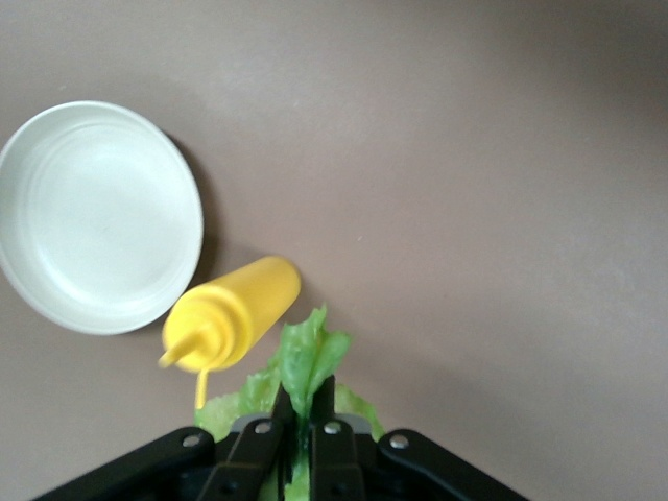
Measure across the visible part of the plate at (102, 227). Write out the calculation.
True size ≈ 19.8 cm
Edges: (101, 102), (101, 334)
Size in the image = 334 − 102 = 232 px
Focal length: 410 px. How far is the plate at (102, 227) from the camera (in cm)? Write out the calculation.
Depth = focal length × true size ÷ size in the image = 410 × 19.8 ÷ 232 = 35.0 cm
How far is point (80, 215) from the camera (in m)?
0.365
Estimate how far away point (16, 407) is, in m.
0.408
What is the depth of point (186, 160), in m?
0.352
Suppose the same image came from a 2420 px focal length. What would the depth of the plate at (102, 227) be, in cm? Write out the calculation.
Depth = focal length × true size ÷ size in the image = 2420 × 19.8 ÷ 232 = 206.5 cm
